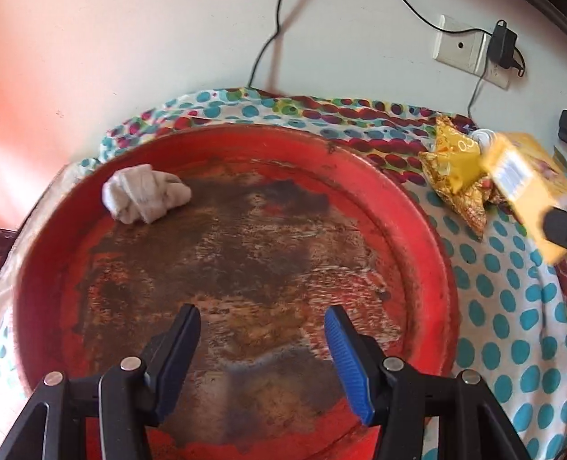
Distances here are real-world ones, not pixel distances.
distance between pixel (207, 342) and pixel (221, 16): 17 inches
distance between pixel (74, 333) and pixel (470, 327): 12 inches
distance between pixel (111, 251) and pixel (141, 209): 2 inches
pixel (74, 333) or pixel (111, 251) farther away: pixel (111, 251)
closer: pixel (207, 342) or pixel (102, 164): pixel (207, 342)
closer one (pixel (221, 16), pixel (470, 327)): pixel (470, 327)
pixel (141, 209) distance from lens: 8 inches
